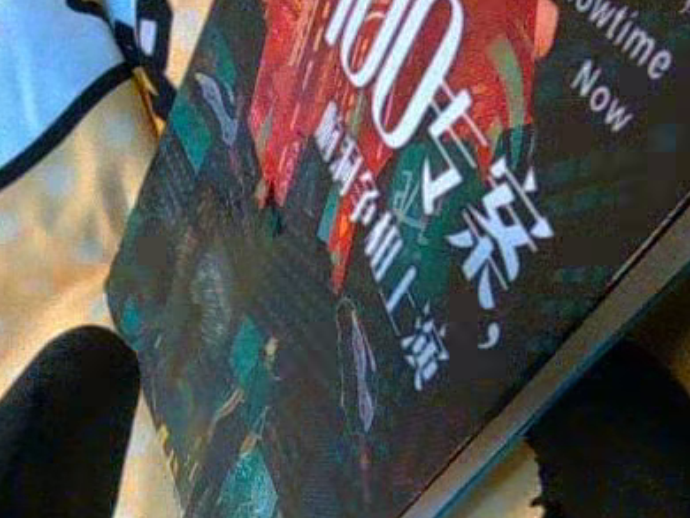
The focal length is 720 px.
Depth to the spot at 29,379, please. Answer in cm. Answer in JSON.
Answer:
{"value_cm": 8.2}
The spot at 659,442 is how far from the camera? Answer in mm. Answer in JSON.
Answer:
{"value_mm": 74}
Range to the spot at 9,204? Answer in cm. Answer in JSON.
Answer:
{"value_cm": 22.8}
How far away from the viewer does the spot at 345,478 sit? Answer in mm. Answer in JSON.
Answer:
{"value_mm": 109}
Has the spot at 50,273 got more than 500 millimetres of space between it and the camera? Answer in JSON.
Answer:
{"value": false}
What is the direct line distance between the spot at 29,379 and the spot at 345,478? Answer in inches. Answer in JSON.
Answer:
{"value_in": 2.0}
